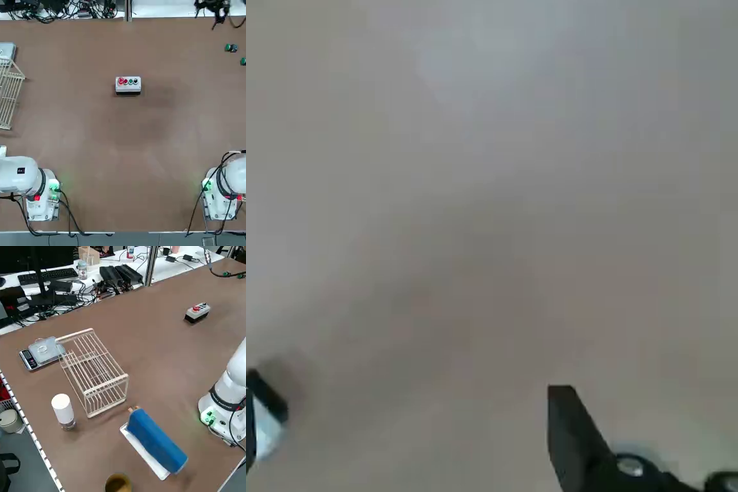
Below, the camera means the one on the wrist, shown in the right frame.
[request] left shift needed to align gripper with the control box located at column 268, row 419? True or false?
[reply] True
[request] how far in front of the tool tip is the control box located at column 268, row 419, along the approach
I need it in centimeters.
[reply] Around 35.8 cm to go.
